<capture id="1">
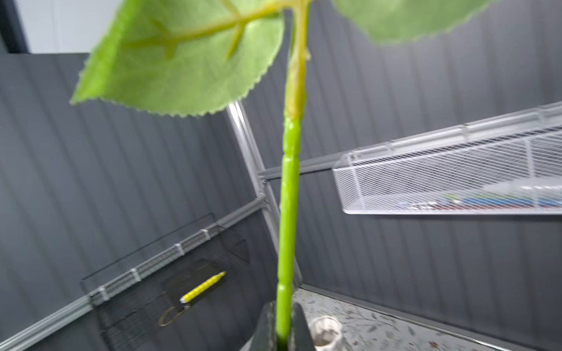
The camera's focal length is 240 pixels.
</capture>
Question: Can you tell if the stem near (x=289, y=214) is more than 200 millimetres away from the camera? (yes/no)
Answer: No

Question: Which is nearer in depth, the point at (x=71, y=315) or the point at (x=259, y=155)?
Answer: The point at (x=71, y=315)

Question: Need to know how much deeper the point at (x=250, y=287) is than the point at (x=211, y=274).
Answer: 197 millimetres

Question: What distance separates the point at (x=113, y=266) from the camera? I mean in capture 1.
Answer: 617 millimetres

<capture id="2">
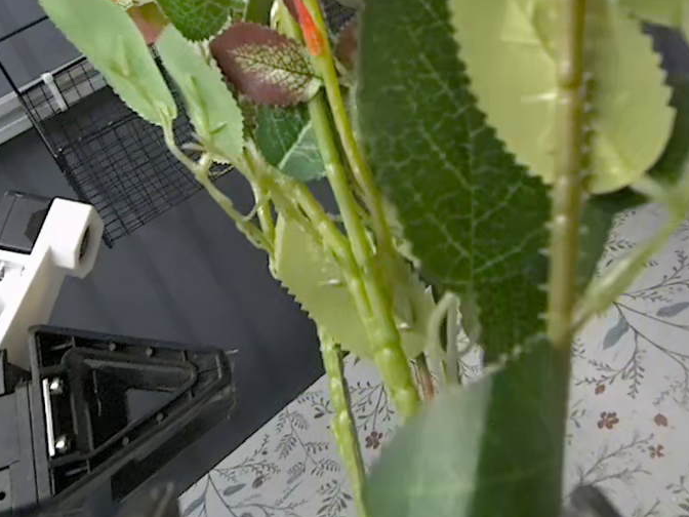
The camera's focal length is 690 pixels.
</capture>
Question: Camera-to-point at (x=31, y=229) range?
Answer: 339 millimetres

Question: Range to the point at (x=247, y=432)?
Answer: 809 millimetres

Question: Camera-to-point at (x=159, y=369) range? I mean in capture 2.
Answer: 307 millimetres

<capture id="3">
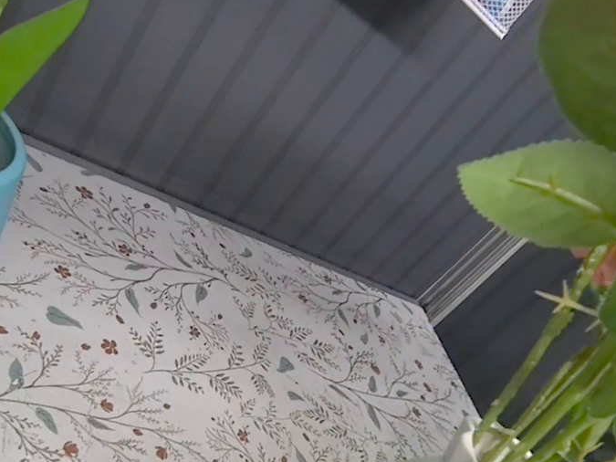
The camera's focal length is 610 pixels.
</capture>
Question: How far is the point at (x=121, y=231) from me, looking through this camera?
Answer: 635 millimetres

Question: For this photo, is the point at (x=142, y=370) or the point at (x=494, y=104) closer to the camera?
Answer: The point at (x=142, y=370)

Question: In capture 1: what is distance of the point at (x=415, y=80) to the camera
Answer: 484 millimetres

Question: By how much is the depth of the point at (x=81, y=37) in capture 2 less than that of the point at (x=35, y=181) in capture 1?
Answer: 352 millimetres

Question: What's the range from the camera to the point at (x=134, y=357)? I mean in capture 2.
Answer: 305 millimetres

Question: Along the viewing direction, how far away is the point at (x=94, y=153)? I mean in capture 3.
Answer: 726 millimetres

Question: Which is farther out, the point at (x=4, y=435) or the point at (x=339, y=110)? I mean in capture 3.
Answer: The point at (x=339, y=110)

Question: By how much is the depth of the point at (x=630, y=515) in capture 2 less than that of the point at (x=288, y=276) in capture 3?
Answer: 316 millimetres

